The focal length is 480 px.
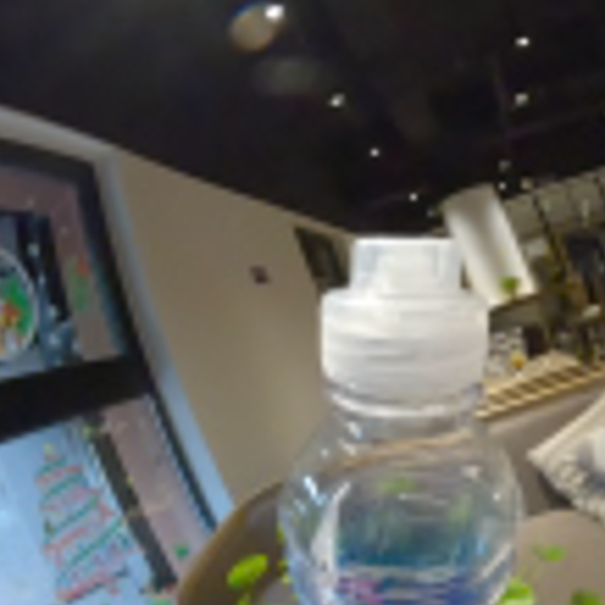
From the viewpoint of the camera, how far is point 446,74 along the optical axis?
3370 mm

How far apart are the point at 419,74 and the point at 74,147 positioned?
2.520m

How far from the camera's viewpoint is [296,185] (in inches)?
162.12

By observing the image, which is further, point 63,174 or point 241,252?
point 241,252

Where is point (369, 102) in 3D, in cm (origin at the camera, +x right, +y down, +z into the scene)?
(42.7, -156.3, 349.4)

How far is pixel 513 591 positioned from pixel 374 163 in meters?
4.475

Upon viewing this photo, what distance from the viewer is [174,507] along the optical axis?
163.8 cm

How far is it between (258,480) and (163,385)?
1.881 feet

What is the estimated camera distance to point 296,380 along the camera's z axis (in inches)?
109.95

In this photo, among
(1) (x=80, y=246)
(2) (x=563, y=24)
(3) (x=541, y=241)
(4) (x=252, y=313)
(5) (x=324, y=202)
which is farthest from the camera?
(3) (x=541, y=241)

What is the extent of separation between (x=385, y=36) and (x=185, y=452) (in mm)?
2665

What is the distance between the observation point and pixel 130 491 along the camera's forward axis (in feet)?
4.902

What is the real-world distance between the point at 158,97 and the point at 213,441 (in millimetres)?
1926

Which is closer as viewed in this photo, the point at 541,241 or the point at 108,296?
the point at 108,296

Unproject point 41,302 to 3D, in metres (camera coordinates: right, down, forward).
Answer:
(-0.886, -0.055, 1.464)

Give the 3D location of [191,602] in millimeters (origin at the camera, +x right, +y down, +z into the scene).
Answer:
(-345, 784, 1124)

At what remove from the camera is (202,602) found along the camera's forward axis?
3.771 ft

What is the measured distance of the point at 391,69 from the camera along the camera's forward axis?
3.159 metres

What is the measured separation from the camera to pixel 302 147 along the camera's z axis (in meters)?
3.775

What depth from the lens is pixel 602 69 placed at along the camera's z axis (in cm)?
348.4

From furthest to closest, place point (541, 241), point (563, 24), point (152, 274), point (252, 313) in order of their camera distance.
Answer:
point (541, 241) → point (563, 24) → point (252, 313) → point (152, 274)

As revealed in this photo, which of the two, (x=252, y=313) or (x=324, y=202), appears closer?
(x=252, y=313)

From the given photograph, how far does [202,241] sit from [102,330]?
91.3 centimetres
